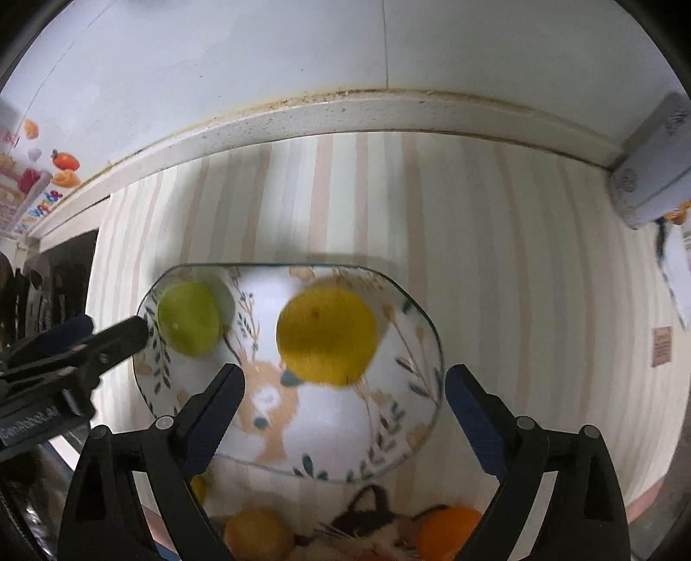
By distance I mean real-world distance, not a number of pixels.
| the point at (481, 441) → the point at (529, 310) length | 16.2 cm |
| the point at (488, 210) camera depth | 20.2 cm |
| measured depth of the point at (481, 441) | 7.1 cm |
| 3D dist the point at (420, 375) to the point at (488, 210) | 15.2 cm |
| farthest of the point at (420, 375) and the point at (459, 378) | the point at (420, 375) |
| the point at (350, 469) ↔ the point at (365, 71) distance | 31.7 cm |
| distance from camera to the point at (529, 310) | 18.5 cm |
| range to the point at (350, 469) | 16.4 cm |
